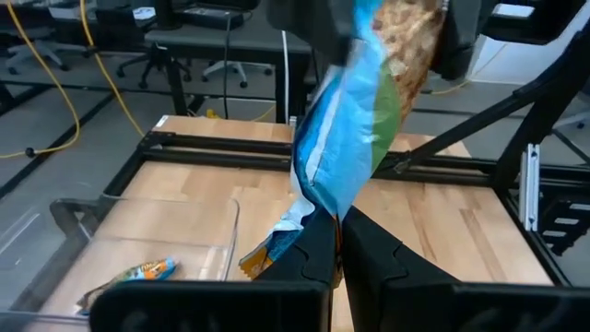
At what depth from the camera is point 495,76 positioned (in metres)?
2.993

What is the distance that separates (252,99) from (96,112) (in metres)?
1.265

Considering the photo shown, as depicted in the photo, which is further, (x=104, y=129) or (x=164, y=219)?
(x=104, y=129)

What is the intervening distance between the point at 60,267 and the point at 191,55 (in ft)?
1.983

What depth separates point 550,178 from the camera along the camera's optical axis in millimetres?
623

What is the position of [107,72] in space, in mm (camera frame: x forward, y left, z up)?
(2920, 1878, 954)

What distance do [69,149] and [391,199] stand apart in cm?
226.6

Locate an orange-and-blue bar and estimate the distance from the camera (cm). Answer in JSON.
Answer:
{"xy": [139, 271], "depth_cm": 39.5}

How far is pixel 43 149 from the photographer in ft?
6.543

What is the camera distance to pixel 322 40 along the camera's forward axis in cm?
10.7

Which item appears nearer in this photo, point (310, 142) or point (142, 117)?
point (310, 142)

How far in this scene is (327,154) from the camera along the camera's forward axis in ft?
0.315

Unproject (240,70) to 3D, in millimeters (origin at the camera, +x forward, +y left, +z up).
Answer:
(3027, 583, 1000)

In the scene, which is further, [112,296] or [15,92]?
[15,92]

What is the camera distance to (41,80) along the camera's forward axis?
275.6cm

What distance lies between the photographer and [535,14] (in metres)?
0.150

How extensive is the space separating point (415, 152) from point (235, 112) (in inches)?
82.11

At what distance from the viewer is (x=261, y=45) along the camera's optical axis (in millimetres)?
781
